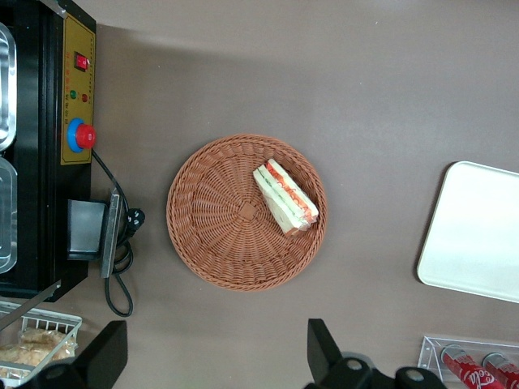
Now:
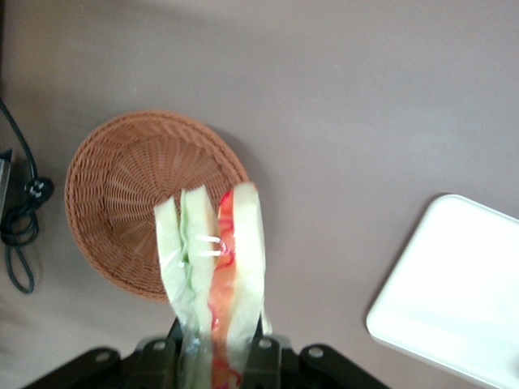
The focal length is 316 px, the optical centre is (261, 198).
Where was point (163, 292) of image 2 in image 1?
[258, 283]
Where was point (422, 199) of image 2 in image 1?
[440, 170]
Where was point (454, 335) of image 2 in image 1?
[483, 269]
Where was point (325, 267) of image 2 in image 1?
[378, 236]
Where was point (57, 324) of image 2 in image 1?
[156, 338]
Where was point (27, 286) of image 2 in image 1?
[125, 309]
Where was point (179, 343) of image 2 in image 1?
on the gripper
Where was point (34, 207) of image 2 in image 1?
[130, 236]
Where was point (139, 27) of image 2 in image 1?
[206, 75]
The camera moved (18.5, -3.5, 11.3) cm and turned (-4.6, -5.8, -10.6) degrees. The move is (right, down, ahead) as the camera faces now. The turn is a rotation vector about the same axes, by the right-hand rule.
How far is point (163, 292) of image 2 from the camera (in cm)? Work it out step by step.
In image 1: (258, 283)
Lens distortion: small
Corrected for the turn = (258, 283) rotated by (4.6, 5.8, 10.6) degrees = (277, 258)
Shift in x = 277 - 163 = 114 px
Pixels from centre = 277 - 261 = 16 px
Depth = (focal length * move right - pixels from centre * move ahead) / shift = (316 * 18.5 - 16 * 11.3) / 114 = (5846 - 180.8) / 114 = 5665.2 / 114 = 49.7 cm
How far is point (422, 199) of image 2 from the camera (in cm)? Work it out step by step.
In image 1: (440, 170)
Lens distortion: small
Corrected for the turn = (440, 170) rotated by (4.6, 5.8, 10.6) degrees = (491, 181)
Shift in x = 491 - 422 = 69 px
Pixels from centre = 491 - 261 = 230 px
Depth = (focal length * move right - pixels from centre * move ahead) / shift = (316 * 18.5 - 230 * 11.3) / 69 = (5846 - 2599) / 69 = 3247 / 69 = 47.1 cm
